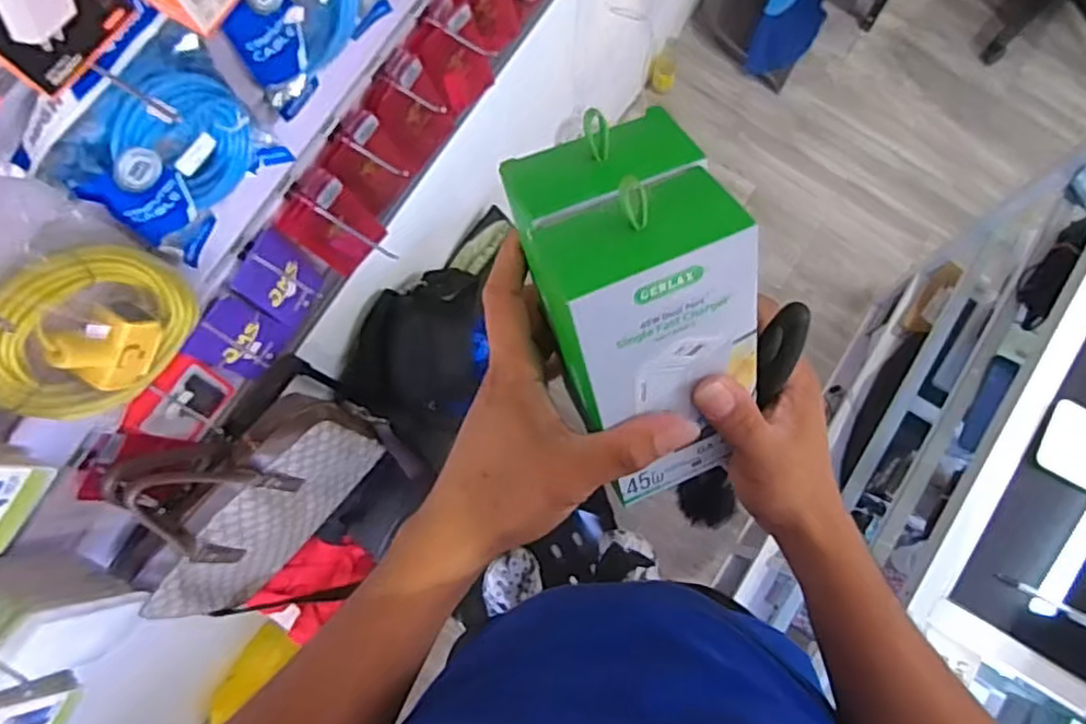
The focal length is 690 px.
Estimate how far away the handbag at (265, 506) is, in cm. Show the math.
Edge pixels: (143, 526), (374, 428)
Actual size ≈ 34.8 cm
Apparent size = √((374 - 143)² + (526 - 428)²) = 251 px
Distance = focal length × actual size / apparent size = 690 × 34.8 / 251 = 95.7 cm
